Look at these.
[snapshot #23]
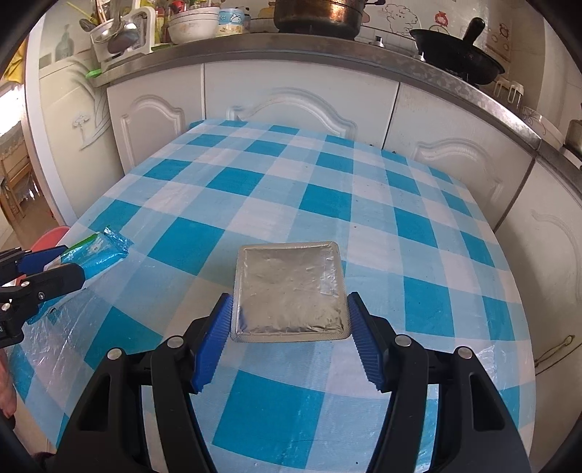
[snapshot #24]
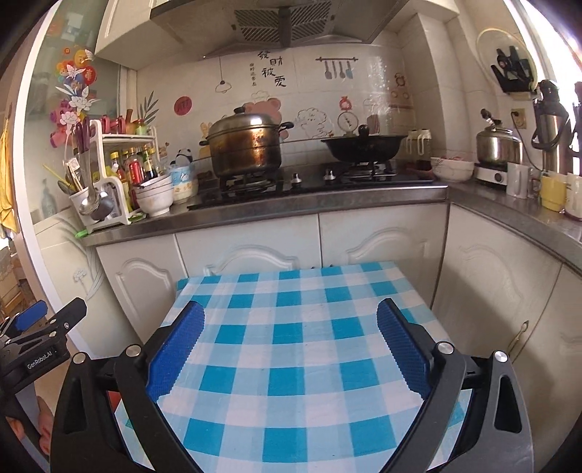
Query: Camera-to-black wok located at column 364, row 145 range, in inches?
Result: 25.0 inches.
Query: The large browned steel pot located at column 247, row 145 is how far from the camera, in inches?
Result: 25.5 inches.
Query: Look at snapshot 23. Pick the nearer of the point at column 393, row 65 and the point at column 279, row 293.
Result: The point at column 279, row 293.
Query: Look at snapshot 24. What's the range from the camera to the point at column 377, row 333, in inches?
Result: 14.4 inches.
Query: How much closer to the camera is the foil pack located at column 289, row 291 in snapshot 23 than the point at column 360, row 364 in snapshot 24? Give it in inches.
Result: 7.5 inches.
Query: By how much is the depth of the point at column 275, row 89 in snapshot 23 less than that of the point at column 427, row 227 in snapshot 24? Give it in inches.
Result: 8.2 inches.
